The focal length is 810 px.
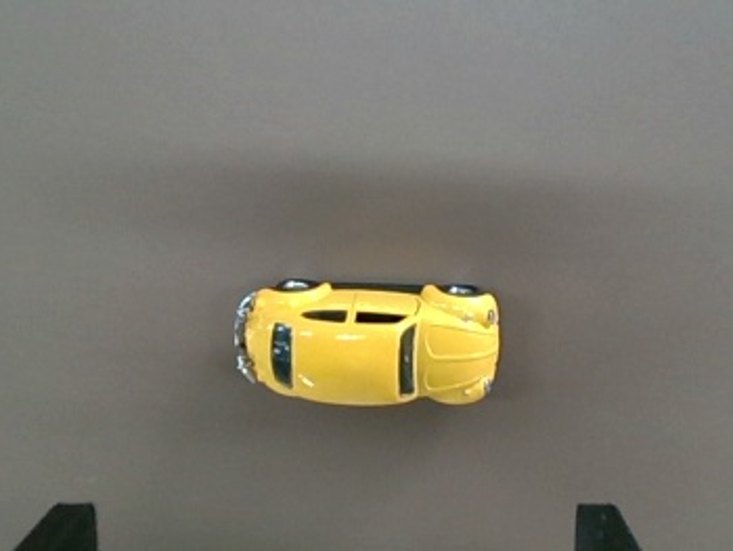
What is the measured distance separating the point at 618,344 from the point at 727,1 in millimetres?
147

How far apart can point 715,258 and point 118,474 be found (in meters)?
0.282

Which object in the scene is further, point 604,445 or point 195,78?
point 604,445

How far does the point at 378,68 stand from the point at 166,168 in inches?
3.86

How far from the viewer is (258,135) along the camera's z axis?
333 mm

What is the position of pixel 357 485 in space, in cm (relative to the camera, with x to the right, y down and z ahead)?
(-0.4, 9.4, 37.7)

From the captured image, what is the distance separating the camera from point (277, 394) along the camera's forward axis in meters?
0.367

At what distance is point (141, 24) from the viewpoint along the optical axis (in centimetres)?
32.2

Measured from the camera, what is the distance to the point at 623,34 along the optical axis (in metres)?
0.309

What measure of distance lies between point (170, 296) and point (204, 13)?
0.121 m

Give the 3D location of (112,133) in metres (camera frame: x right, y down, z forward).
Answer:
(-0.106, -0.060, 0.337)

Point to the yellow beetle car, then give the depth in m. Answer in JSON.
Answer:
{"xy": [363, 342], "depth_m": 0.319}

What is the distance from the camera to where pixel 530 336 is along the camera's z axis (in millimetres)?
350

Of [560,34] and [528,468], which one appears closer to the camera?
[560,34]

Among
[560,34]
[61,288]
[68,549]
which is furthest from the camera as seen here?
[61,288]

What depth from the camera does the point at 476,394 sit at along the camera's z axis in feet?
1.108

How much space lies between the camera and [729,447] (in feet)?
1.173

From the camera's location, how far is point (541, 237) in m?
0.337
